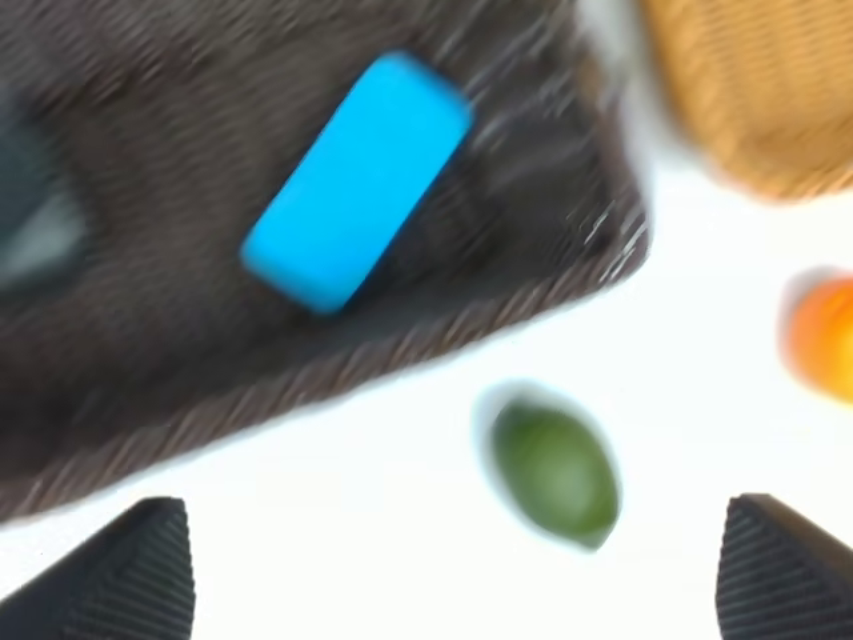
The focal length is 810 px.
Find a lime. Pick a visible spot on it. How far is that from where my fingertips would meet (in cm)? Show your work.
Where the fingertips would meet: at (456, 522), depth: about 12.4 cm
Lime: at (556, 472), depth: about 34.8 cm
Ahead = object depth - fingertip depth = 34.8 - 12.4 = 22.4 cm
Right of the fingertips: about 4.9 cm
Down from the fingertips: about 3.3 cm
Straight-line distance = sqrt(ahead^2 + right^2 + down^2) = sqrt(22.4^2 + 4.9^2 + 3.3^2) = 23.2 cm
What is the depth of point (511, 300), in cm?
29.3
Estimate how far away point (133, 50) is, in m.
0.348
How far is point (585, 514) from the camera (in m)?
0.350
